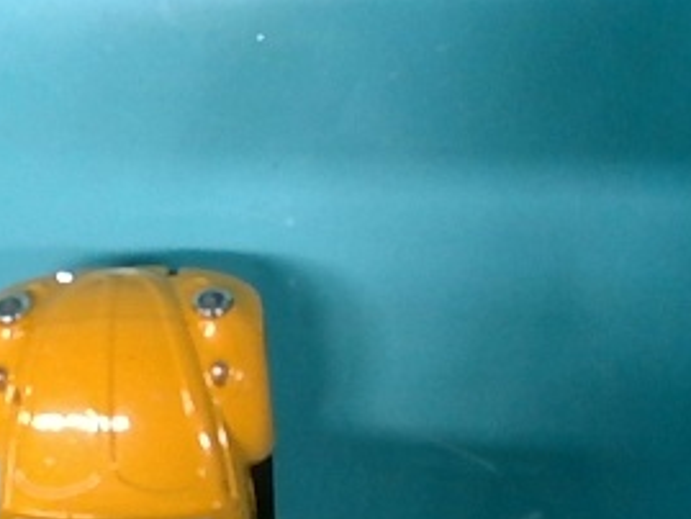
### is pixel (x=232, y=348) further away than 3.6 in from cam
yes

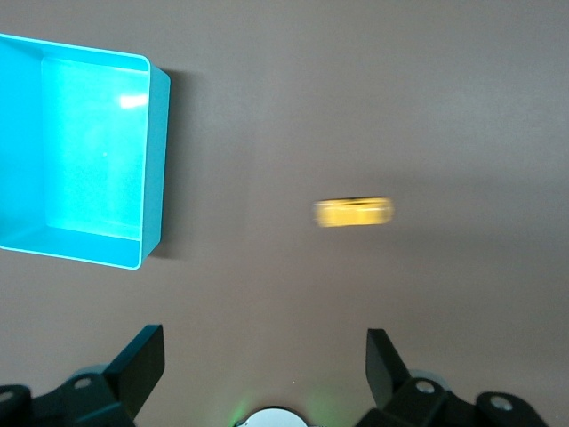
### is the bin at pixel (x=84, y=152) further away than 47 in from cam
no

